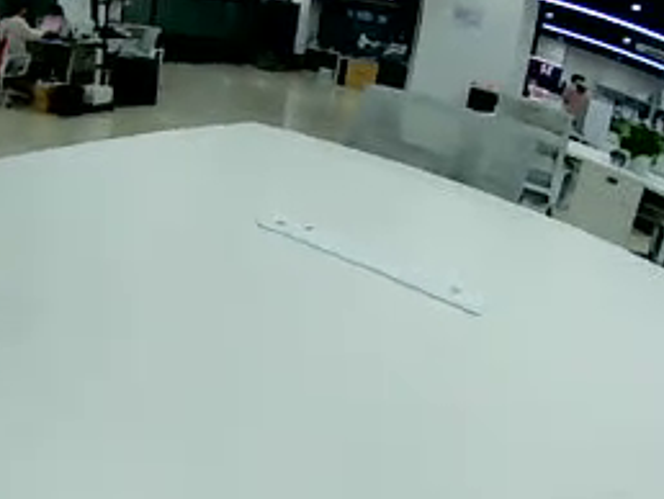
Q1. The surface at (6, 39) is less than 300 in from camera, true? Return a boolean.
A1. True

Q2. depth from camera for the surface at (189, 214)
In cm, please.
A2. 65.9 cm

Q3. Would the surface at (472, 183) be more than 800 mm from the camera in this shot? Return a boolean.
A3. True

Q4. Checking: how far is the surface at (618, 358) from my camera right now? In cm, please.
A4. 55.5 cm

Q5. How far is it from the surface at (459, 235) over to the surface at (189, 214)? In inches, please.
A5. 15.9 in

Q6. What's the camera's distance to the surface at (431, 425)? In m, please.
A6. 0.378 m

